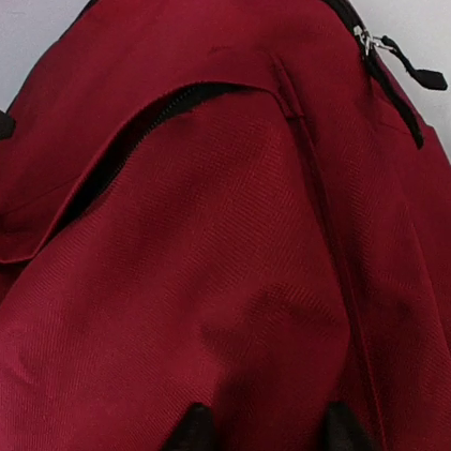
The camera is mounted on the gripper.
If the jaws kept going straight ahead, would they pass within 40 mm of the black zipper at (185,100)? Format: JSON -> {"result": false}
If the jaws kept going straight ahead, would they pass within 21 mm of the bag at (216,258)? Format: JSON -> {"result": false}
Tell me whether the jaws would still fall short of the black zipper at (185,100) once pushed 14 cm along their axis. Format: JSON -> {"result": false}
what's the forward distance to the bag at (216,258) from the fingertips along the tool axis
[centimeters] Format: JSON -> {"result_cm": 2.2}
